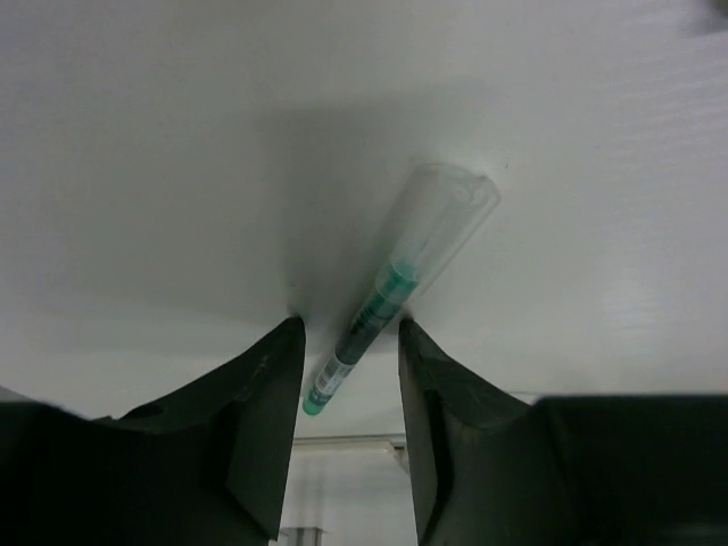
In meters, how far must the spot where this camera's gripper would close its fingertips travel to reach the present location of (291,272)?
0.031

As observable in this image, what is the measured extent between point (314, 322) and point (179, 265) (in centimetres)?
4.7

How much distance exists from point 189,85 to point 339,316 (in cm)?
8.5

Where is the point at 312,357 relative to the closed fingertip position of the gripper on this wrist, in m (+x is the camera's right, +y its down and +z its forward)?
(-0.016, 0.014, 0.024)

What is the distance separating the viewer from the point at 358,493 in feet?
1.116

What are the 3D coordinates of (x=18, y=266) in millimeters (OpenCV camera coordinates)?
(-109, -4, 137)

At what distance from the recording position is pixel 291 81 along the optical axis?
0.083 meters

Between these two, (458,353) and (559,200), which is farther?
(458,353)

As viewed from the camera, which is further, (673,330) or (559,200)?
(673,330)

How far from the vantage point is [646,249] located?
114mm

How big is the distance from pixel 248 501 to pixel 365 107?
0.255 ft

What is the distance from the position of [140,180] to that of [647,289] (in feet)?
0.460

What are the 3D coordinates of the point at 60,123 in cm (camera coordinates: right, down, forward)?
(-6.5, -3.3, 9.4)

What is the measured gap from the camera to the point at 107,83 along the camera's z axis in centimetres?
8.5

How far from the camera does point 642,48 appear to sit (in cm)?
7.5

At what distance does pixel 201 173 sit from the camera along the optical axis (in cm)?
10.3

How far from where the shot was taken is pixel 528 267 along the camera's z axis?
0.123 metres

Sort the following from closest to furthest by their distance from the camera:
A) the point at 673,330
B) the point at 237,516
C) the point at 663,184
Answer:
the point at 237,516
the point at 663,184
the point at 673,330

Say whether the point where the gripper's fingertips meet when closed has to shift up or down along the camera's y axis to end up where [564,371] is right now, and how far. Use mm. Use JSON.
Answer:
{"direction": "down", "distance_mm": 20}

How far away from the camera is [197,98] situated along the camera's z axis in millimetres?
87

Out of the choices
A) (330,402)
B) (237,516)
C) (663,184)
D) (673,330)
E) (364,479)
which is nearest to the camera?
(237,516)

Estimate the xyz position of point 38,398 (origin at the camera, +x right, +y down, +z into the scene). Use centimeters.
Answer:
(-17.4, 6.3, 23.3)

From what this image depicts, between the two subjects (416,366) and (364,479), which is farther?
(364,479)

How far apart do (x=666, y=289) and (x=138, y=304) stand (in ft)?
0.546

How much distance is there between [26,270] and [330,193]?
0.105m

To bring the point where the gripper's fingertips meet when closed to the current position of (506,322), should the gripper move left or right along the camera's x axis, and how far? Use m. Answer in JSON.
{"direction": "right", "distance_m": 0.052}

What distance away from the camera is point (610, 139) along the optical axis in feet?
0.292
